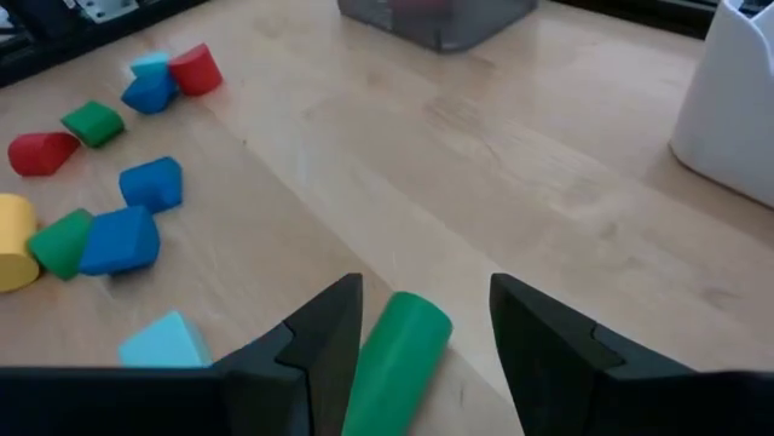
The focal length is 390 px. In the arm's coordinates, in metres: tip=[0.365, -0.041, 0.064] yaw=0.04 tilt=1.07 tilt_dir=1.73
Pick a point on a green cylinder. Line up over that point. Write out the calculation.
Green cylinder: at (402, 353)
Going straight down, the gripper lands at: (453, 374)
Offset right in the picture ~ -0.016 m
Offset up in the picture ~ 0.000 m
Picture right, in the arm's axes = (cos(yaw), sin(yaw)) = (cos(0.04), sin(0.04)) = (0.999, 0.040)
Picture up, in the arm's axes = (-sin(yaw), cos(yaw)) = (-0.040, 0.999)
Move = offset right * picture right + offset up * picture up = -0.016 * (0.999, 0.040) + 0.000 * (-0.040, 0.999) = (-0.016, -0.001) m
New position = tip + move = (0.365, -0.041) + (-0.016, -0.001) = (0.349, -0.042) m
Length of the move = sqrt((-0.016)**2 + (-0.001)**2) = 0.016 m
Lined up before the move (within 0.02 m)? 0.016 < 0.02, so yes
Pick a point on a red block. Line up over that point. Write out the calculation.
Red block: at (195, 72)
Going straight down, the gripper lands at: (453, 374)
Offset right in the picture ~ -0.187 m
Offset up in the picture ~ 0.251 m
Picture right, in the arm's axes = (cos(yaw), sin(yaw)) = (cos(0.04), sin(0.04)) = (0.999, 0.040)
Picture up, in the arm's axes = (-sin(yaw), cos(yaw)) = (-0.040, 0.999)
Move = offset right * picture right + offset up * picture up = -0.187 * (0.999, 0.040) + 0.251 * (-0.040, 0.999) = (-0.197, 0.243) m
New position = tip + move = (0.365, -0.041) + (-0.197, 0.243) = (0.168, 0.202) m
Length of the move = sqrt((-0.197)**2 + 0.243**2) = 0.313 m
Lined up before the move (within 0.02 m)? 0.313 >= 0.02, so no
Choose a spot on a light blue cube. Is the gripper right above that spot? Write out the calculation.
Light blue cube: at (167, 345)
Going straight down, the gripper lands at: (453, 374)
Offset right in the picture ~ -0.122 m
Offset up in the picture ~ 0.012 m
Picture right, in the arm's axes = (cos(yaw), sin(yaw)) = (cos(0.04), sin(0.04)) = (0.999, 0.040)
Picture up, in the arm's axes = (-sin(yaw), cos(yaw)) = (-0.040, 0.999)
Move = offset right * picture right + offset up * picture up = -0.122 * (0.999, 0.040) + 0.012 * (-0.040, 0.999) = (-0.122, 0.007) m
New position = tip + move = (0.365, -0.041) + (-0.122, 0.007) = (0.243, -0.034) m
Length of the move = sqrt((-0.122)**2 + 0.007**2) = 0.122 m
Lined up (within 0.02 m)? 0.122 >= 0.02, so no
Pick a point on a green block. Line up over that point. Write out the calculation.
Green block: at (92, 121)
Going straight down, the gripper lands at: (453, 374)
Offset right in the picture ~ -0.253 m
Offset up in the picture ~ 0.194 m
Picture right, in the arm's axes = (cos(yaw), sin(yaw)) = (cos(0.04), sin(0.04)) = (0.999, 0.040)
Picture up, in the arm's axes = (-sin(yaw), cos(yaw)) = (-0.040, 0.999)
Move = offset right * picture right + offset up * picture up = -0.253 * (0.999, 0.040) + 0.194 * (-0.040, 0.999) = (-0.261, 0.184) m
New position = tip + move = (0.365, -0.041) + (-0.261, 0.184) = (0.104, 0.143) m
Length of the move = sqrt((-0.261)**2 + 0.184**2) = 0.319 m
Lined up before the move (within 0.02 m)? 0.319 >= 0.02, so no
